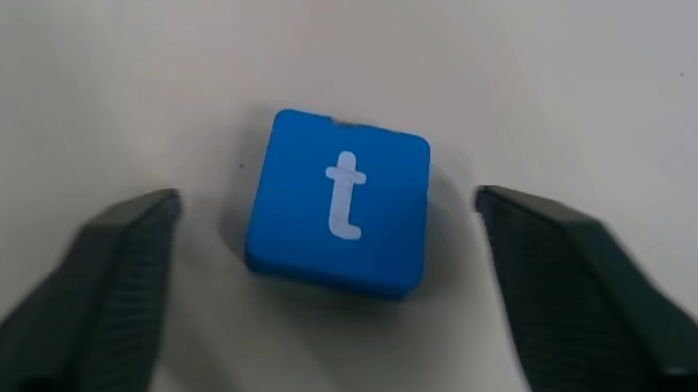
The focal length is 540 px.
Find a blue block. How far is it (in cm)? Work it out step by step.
Position in the image: (338, 200)
Endpoints: (259, 188), (425, 221)
Size in the image = sqrt((425 - 259)^2 + (221 - 188)^2) = 169 px
Real size ≈ 3.0 cm
Distance from the camera = focal length * real size / size in the image = 540 * 3.0 / 169 = 9.6 cm
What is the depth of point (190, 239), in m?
0.101
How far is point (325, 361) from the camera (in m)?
0.094
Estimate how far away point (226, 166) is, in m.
0.109
